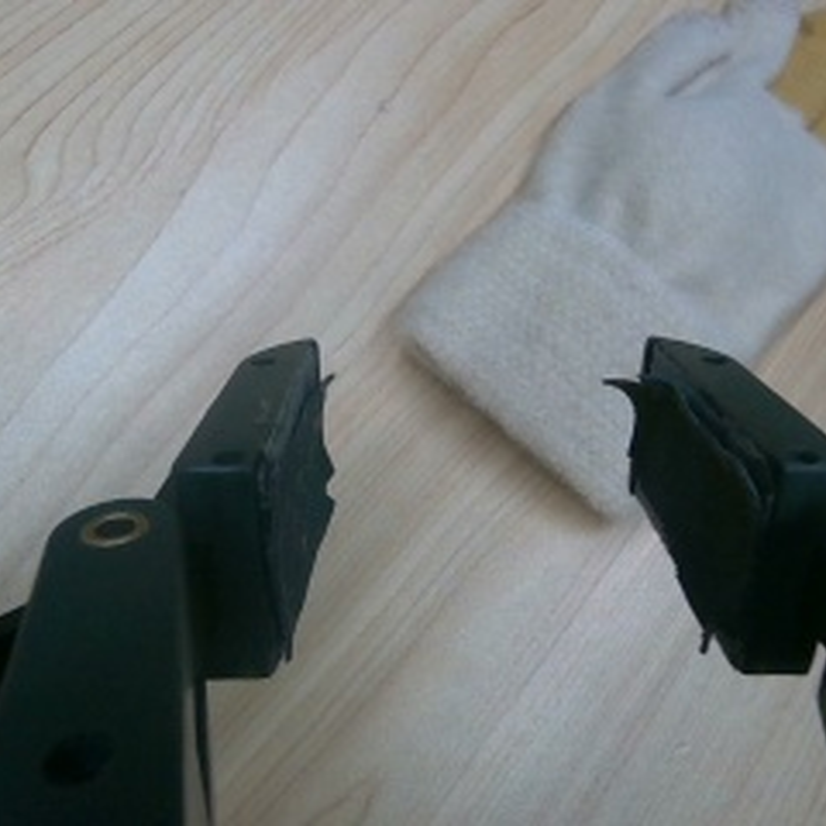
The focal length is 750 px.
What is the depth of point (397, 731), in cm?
15.8
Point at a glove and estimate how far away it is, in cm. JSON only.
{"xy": [690, 211], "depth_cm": 19.2}
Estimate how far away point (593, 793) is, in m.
0.162
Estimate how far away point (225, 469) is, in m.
0.077
